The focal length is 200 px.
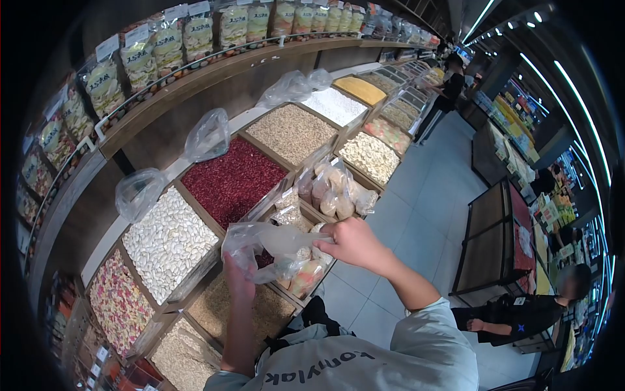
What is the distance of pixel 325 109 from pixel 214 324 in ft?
3.70

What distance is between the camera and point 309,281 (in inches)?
27.58

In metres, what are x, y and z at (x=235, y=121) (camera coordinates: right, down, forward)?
(-0.422, -0.422, 0.835)

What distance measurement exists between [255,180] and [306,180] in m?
0.26

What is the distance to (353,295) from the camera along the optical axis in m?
1.65

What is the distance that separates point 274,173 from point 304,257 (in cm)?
34.5

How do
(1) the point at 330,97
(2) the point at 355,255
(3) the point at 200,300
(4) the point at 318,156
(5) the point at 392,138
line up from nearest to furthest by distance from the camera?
(2) the point at 355,255 < (3) the point at 200,300 < (4) the point at 318,156 < (1) the point at 330,97 < (5) the point at 392,138

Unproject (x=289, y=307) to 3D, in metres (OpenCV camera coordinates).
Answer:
(-0.123, 0.366, 0.669)

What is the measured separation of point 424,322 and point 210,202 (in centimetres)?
69.9

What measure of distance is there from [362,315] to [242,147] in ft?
5.23

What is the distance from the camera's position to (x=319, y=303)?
53.92 inches

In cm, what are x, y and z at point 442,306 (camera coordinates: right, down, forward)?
(26.7, 21.6, 34.3)

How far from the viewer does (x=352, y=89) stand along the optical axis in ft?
3.50

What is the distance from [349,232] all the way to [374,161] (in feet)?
2.67

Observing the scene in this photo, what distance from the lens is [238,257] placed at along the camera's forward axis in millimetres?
448

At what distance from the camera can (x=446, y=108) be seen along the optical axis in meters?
2.18

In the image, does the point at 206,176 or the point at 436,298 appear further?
the point at 206,176

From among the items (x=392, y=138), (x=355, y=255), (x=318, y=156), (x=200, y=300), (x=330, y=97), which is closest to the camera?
(x=355, y=255)

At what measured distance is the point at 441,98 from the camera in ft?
7.08

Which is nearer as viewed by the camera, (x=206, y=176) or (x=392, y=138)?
(x=206, y=176)

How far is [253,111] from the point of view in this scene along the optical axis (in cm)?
87.5

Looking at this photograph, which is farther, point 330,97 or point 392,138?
point 392,138

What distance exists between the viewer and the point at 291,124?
0.84 meters
